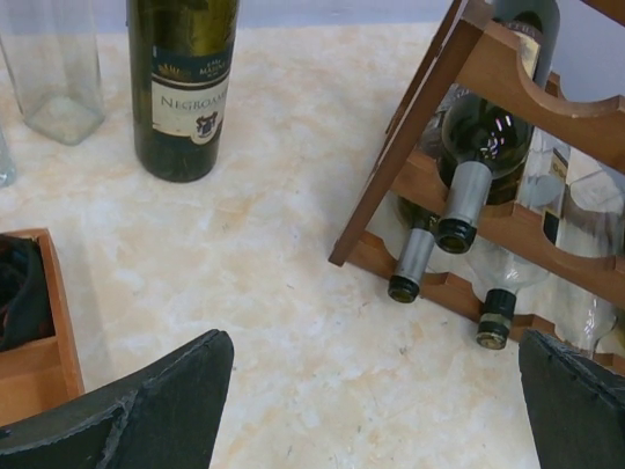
### If this photo were cut into a left photo and a right photo, which one, left or right, would the wine rack at [472, 51] mostly be missing from?
left

### Would nudging the wine bottle at [179, 29] a little to the right in the camera's view make the gap between the wine bottle at [179, 29] and the gripper smaller or larger?
smaller

### On which side should I place a label so it sits over the wine rack at [472, 51], left or right?
right

